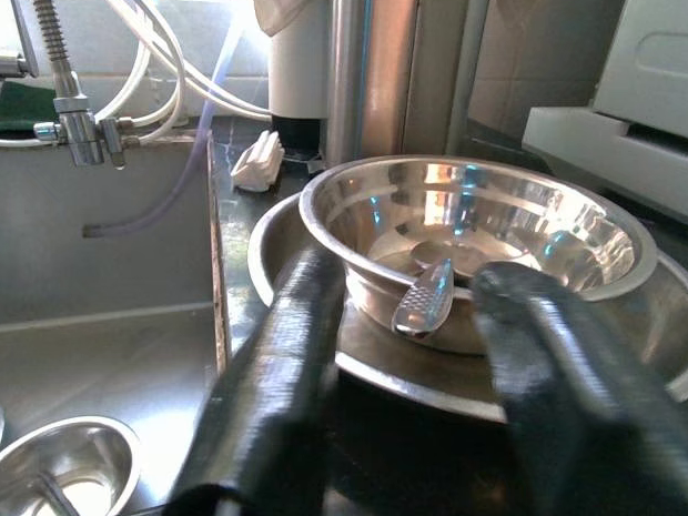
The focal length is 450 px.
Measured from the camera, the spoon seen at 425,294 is 144 millimeters away.
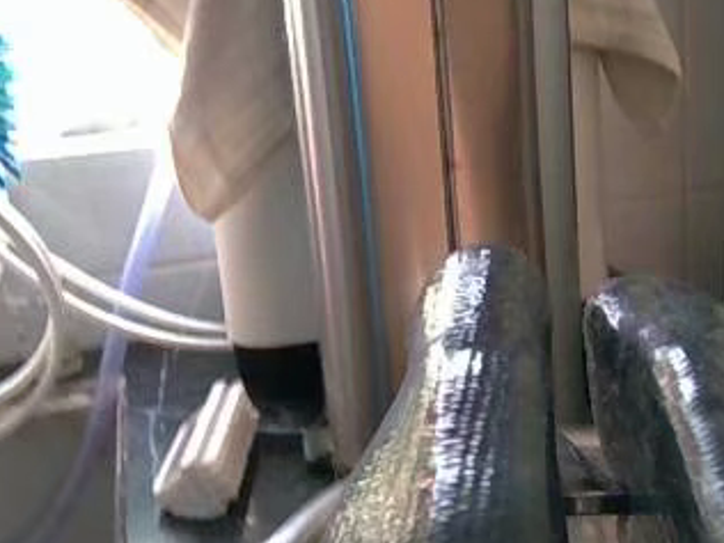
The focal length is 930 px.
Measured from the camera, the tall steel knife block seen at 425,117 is 350 millimeters away.
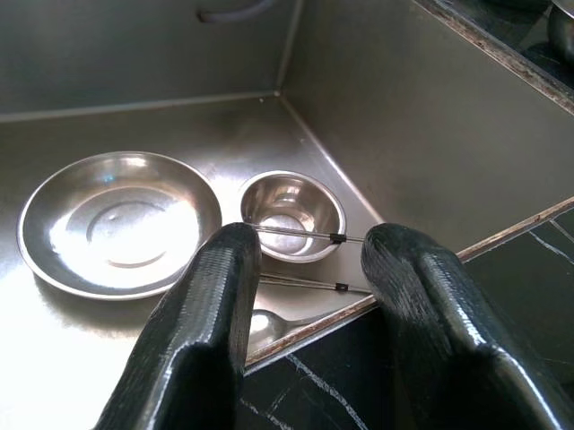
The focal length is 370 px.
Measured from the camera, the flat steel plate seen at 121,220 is 379 millimeters away.
